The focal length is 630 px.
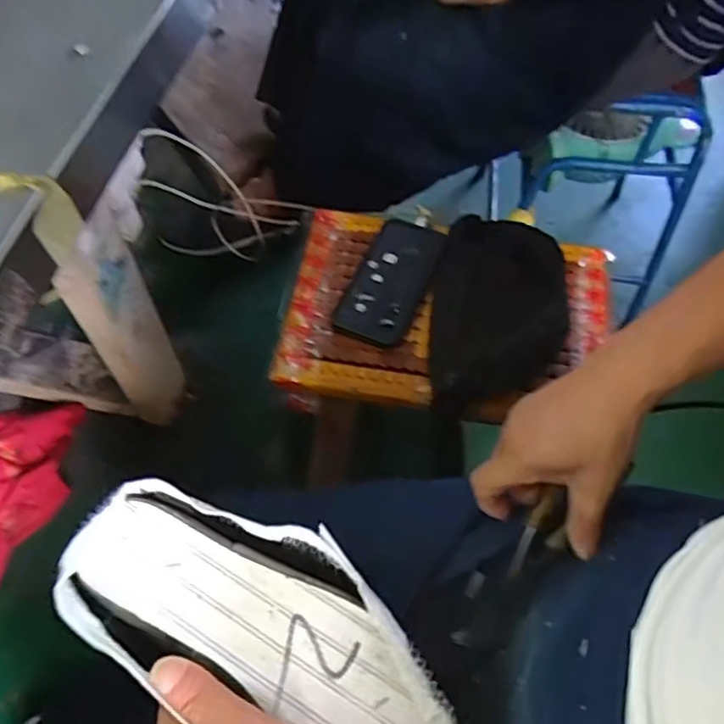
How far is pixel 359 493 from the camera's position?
1.680 feet

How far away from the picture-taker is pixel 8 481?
1.027 m

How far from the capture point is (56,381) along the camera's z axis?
106.0 centimetres

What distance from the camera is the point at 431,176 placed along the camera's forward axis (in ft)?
3.343

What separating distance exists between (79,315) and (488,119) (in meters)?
0.630

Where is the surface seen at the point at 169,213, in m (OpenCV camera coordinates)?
(-0.388, -0.299, 1.263)

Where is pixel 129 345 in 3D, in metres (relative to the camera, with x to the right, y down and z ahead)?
(-0.325, -0.023, 0.876)

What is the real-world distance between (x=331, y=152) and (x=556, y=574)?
2.557ft

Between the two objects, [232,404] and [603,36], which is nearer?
[603,36]

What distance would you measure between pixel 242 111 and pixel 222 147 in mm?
105

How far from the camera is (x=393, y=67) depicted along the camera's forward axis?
0.859 metres

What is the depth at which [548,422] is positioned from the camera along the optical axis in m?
0.433

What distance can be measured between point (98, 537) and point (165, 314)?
96.9 cm

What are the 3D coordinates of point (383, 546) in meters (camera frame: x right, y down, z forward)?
(0.016, 0.140, 0.475)

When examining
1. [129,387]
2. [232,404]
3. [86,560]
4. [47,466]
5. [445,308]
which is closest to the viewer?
[86,560]

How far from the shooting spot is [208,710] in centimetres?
31.9

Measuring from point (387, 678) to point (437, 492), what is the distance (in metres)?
0.182

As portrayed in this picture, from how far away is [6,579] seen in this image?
0.986 meters

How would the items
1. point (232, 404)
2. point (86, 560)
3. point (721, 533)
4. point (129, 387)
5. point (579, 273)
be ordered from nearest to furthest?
point (721, 533) → point (86, 560) → point (579, 273) → point (129, 387) → point (232, 404)

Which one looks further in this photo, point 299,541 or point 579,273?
point 579,273

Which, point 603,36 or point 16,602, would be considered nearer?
point 603,36

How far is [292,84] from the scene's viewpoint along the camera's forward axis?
3.050ft

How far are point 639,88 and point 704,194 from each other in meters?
0.872
